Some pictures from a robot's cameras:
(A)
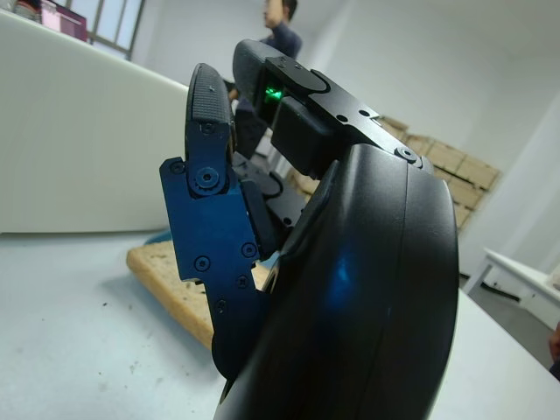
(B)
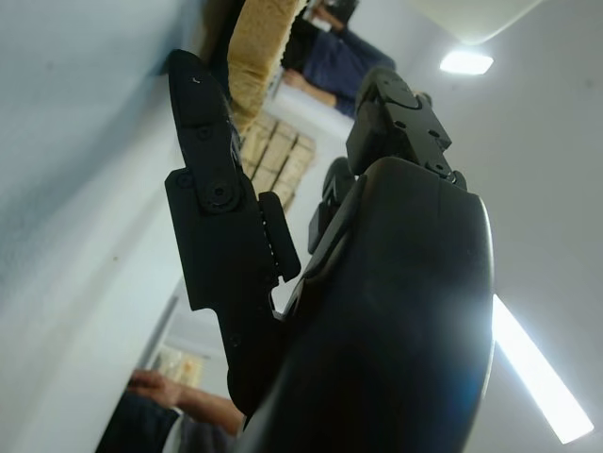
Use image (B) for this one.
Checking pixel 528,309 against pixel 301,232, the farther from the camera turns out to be pixel 301,232.
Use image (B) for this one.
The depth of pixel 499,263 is 7.7ft.
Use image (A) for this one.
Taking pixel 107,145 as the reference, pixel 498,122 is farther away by 9.2ft.
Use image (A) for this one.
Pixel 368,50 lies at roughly 9.8ft from the camera.
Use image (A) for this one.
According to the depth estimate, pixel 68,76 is 0.6ft from the camera.
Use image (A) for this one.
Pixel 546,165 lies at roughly 9.2ft from the camera.
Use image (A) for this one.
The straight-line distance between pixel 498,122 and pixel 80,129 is 13.3ft.
